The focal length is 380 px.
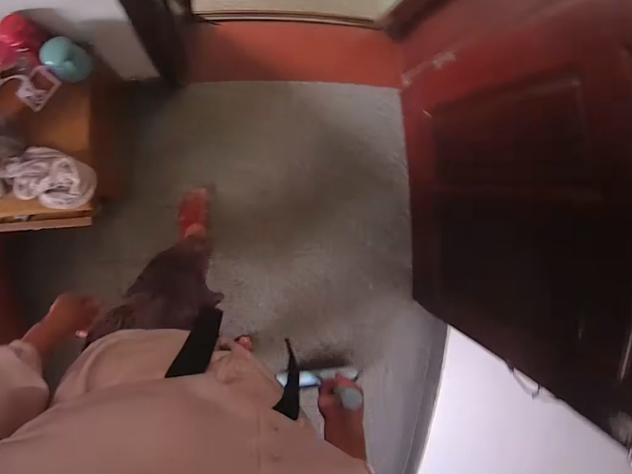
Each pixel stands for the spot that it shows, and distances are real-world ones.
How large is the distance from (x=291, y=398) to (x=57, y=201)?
2.147 feet

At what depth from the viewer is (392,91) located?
4.348ft

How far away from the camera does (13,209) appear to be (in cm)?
68.1

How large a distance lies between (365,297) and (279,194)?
491 mm

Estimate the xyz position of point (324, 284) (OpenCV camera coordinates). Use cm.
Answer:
(3.1, 16.7, 135.9)

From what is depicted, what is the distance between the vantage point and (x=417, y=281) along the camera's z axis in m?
1.397

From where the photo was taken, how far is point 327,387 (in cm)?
63.2

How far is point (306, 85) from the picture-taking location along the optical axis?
1.256 m

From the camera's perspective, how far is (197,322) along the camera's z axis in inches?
16.33

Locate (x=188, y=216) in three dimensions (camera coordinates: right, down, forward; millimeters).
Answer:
(-412, -69, 1194)

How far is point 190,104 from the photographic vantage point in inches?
45.18

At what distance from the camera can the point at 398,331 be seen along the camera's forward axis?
1.456 metres

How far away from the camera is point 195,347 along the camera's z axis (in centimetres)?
35.8

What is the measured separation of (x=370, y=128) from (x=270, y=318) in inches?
30.08

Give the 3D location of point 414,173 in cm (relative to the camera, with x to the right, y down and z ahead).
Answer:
(36.3, -22.5, 134.3)
